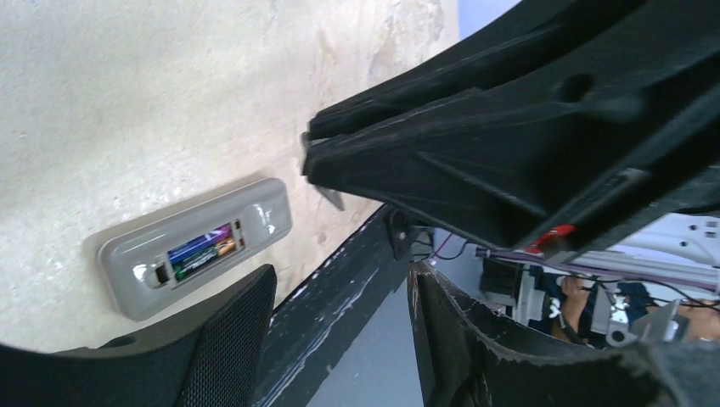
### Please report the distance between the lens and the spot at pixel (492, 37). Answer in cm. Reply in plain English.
The z-distance from the camera to the spot at pixel (492, 37) is 11.2 centimetres.

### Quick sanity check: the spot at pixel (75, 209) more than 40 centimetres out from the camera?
no

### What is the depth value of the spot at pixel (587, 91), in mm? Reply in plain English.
The estimated depth of the spot at pixel (587, 91) from the camera is 90 millimetres.

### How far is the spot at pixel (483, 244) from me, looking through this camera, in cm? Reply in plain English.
The estimated depth of the spot at pixel (483, 244) from the camera is 13.4 centimetres.

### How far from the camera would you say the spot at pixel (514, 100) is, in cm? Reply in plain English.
In camera coordinates, the spot at pixel (514, 100) has a depth of 9.8 centimetres.

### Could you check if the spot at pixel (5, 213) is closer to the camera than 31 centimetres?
yes

